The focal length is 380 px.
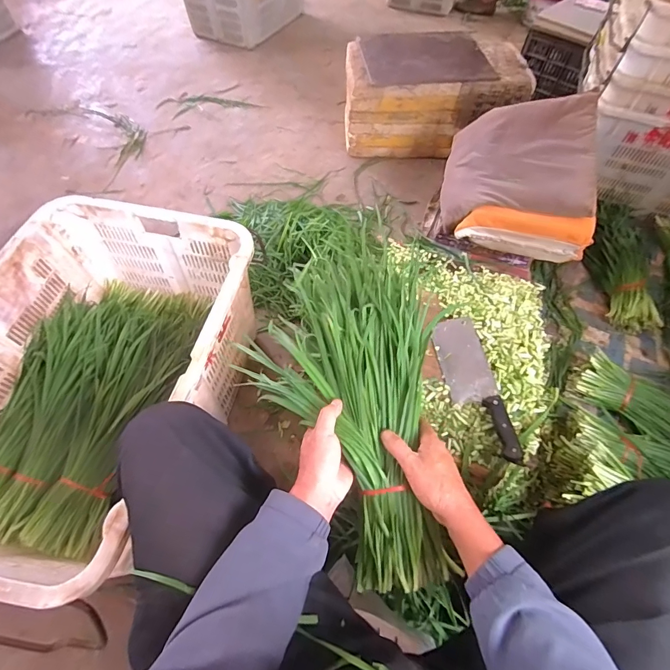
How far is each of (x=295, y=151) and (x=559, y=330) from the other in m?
1.17

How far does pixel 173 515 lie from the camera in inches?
17.33

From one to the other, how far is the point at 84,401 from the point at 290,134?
4.315 feet

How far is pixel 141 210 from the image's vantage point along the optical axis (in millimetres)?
843

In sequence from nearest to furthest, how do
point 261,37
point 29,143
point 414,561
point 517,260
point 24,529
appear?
1. point 414,561
2. point 24,529
3. point 517,260
4. point 29,143
5. point 261,37

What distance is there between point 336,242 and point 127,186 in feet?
3.06

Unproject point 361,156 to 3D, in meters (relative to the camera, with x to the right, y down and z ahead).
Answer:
(0.106, -0.703, 1.503)

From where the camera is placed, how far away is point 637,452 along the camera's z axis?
0.83 m

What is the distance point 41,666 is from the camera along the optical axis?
0.69 m

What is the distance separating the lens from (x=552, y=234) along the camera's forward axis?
96.2 centimetres

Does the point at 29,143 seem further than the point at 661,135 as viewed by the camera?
Yes

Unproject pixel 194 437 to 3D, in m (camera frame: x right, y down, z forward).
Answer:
(-0.174, 0.127, 0.474)

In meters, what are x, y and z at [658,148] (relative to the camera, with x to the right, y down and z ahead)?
(0.935, -0.539, 1.102)

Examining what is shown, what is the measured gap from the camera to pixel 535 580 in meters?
0.39

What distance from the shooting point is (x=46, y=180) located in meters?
1.45

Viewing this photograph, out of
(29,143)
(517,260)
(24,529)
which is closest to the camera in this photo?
(24,529)

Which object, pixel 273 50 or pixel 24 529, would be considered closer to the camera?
pixel 24 529

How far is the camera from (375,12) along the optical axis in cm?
225.3

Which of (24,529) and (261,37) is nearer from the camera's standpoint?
(24,529)

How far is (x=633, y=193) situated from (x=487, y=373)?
1.01 m

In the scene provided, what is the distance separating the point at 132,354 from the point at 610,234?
4.520 feet

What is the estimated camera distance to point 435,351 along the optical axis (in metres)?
0.74

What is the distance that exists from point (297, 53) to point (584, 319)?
1.98 metres
